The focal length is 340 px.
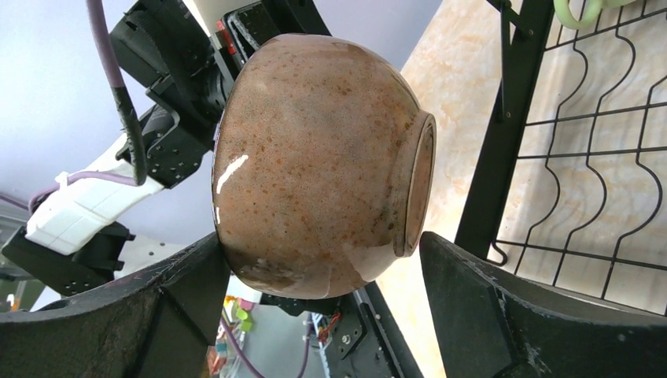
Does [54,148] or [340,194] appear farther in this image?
[54,148]

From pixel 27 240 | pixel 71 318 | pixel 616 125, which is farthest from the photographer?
pixel 27 240

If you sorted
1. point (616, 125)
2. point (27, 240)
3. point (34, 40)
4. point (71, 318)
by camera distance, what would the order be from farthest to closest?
1. point (34, 40)
2. point (27, 240)
3. point (616, 125)
4. point (71, 318)

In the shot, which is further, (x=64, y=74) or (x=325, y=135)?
(x=64, y=74)

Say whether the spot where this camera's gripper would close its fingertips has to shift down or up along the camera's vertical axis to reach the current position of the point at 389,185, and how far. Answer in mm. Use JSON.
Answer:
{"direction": "up", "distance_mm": 23}

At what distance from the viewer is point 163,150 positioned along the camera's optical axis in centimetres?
30.0

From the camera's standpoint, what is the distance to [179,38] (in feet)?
0.838

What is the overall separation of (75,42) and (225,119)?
647mm

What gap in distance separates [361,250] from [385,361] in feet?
1.243

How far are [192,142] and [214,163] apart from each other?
0.649ft

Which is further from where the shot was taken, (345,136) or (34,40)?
(34,40)

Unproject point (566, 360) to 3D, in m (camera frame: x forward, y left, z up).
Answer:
(0.058, -0.040, -0.029)

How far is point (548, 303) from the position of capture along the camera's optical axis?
0.073 metres

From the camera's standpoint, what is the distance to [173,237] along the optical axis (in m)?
0.786

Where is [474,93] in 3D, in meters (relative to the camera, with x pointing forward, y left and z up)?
(0.477, -0.198, 0.138)

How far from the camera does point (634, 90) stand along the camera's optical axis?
30.2 cm

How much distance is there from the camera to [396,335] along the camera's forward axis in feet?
1.478

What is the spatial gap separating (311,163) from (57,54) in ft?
2.269

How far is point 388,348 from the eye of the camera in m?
0.454

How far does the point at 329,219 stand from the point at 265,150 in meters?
0.032

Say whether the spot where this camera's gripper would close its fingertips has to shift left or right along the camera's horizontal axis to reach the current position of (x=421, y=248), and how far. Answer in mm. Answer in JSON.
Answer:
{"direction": "right", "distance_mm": 42}

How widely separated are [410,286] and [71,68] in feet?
2.201

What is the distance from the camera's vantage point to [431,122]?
13.5 cm

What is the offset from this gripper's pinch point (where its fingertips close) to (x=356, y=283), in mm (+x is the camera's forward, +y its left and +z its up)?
(-11, -13, -17)

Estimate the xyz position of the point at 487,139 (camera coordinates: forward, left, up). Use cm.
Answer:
(33.6, -15.2, 5.1)

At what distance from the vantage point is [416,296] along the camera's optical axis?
442mm

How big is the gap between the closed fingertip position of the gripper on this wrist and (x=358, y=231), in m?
0.030
